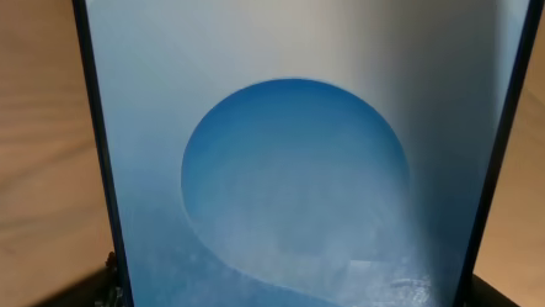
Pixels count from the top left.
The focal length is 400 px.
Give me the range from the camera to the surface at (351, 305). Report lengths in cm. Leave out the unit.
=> 8.8
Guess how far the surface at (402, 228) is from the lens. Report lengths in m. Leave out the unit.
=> 0.081
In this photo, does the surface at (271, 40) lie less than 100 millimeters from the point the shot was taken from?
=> yes
